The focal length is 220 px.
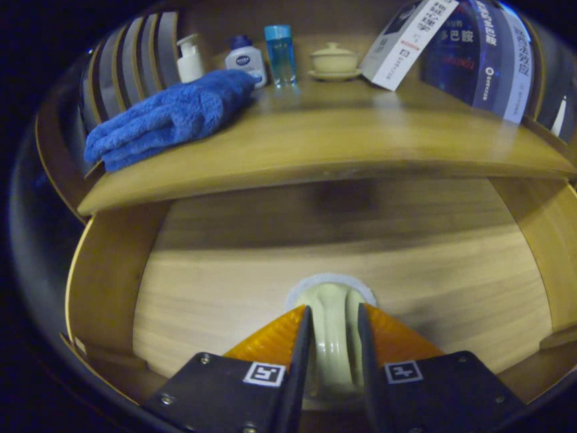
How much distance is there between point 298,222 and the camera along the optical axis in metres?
0.235

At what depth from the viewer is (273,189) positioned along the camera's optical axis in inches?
11.01

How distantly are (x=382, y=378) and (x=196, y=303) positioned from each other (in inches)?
7.68

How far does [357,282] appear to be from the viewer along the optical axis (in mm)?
165

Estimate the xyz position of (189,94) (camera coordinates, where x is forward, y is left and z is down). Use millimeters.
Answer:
(132, 84, -107)

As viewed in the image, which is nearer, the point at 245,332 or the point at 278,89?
the point at 245,332

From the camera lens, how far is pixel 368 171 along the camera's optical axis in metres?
0.108

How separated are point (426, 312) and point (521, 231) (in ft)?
0.600

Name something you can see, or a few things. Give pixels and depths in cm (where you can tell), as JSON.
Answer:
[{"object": "pale ceramic cup", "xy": [332, 325], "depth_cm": 11.6}, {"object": "saucer", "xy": [334, 77], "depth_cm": 25.3}, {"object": "open wooden drawer", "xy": [102, 292]}, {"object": "folded blue towel", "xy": [170, 116], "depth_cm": 13.8}, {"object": "white pump bottle", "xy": [190, 57]}, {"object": "white box", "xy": [408, 40]}]

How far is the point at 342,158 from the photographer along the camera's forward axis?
0.358ft

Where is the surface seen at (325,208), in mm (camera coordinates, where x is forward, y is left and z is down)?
(240, -41, -10)

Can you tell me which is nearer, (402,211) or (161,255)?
(402,211)

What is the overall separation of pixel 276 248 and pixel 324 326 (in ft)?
0.374

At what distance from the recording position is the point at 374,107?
163mm

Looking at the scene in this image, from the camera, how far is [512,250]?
143 mm

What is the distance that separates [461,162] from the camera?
9.5 centimetres

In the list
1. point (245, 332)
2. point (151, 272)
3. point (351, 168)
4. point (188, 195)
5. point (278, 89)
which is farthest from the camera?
point (278, 89)

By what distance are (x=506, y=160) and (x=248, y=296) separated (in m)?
0.248
